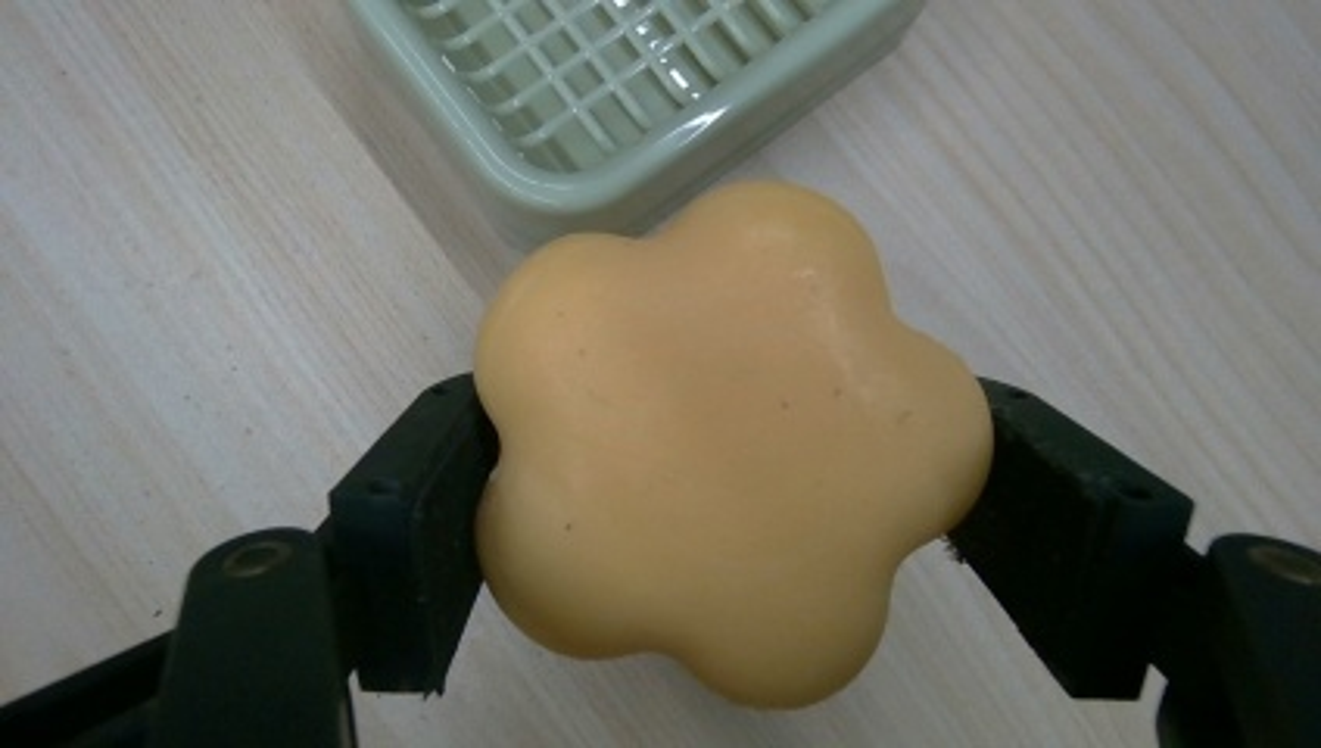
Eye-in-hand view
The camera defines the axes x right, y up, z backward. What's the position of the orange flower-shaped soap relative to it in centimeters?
(0.9, -0.6, -7.3)
